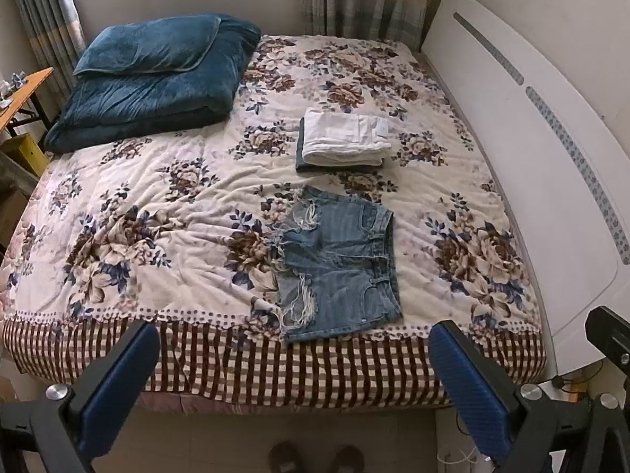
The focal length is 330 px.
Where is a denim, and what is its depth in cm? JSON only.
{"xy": [336, 242], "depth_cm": 89.9}
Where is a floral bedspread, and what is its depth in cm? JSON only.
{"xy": [156, 228], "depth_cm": 93.1}
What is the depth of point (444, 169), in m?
1.078
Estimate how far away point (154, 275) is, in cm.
83.5
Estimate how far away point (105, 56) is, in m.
1.206
